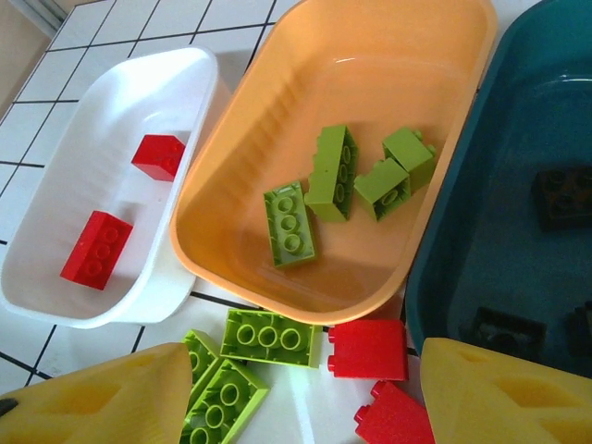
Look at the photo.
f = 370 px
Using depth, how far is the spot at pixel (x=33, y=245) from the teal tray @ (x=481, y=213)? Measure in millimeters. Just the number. 354
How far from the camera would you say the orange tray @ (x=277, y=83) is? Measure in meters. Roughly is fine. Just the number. 0.30
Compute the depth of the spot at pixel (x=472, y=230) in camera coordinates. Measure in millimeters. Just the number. 232
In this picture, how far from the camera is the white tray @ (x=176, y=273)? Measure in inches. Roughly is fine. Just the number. 10
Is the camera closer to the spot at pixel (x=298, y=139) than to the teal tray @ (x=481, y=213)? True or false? false
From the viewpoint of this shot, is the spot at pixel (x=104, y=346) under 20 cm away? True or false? false
